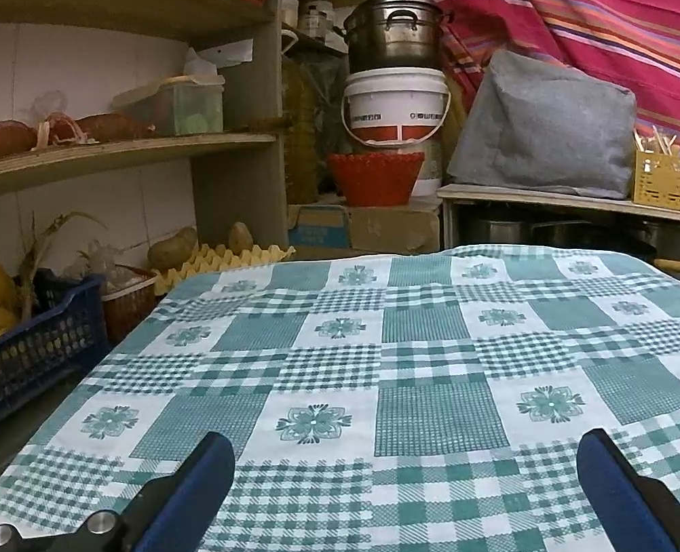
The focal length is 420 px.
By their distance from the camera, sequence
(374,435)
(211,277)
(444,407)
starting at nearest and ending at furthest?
(374,435), (444,407), (211,277)

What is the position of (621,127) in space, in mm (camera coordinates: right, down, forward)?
(658, -385, 803)

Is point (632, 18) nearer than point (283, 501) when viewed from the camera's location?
No

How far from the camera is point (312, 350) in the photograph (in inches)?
14.22

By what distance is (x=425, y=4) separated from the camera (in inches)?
39.21

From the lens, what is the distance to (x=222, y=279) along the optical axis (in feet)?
1.889

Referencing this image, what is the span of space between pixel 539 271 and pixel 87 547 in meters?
0.572

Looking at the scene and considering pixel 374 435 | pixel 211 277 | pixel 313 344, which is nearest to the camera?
pixel 374 435

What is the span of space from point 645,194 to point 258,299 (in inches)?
34.66

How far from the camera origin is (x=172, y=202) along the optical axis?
95.8 cm

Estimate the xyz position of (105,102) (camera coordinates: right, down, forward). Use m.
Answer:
(-0.489, -0.361, 0.708)

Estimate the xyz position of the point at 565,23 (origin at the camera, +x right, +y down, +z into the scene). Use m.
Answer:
(0.655, -0.817, 0.994)

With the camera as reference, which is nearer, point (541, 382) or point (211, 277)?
point (541, 382)

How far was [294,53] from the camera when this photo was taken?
1.125 metres

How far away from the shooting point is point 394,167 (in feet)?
3.103

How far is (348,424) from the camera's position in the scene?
0.255 metres

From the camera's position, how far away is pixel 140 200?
2.812 ft

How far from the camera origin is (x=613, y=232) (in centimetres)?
99.0

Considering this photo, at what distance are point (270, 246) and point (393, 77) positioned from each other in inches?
21.94

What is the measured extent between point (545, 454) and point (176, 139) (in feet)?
2.136

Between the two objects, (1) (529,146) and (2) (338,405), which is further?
(1) (529,146)

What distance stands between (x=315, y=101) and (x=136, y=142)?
28.89 inches

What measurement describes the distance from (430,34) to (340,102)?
0.342 m
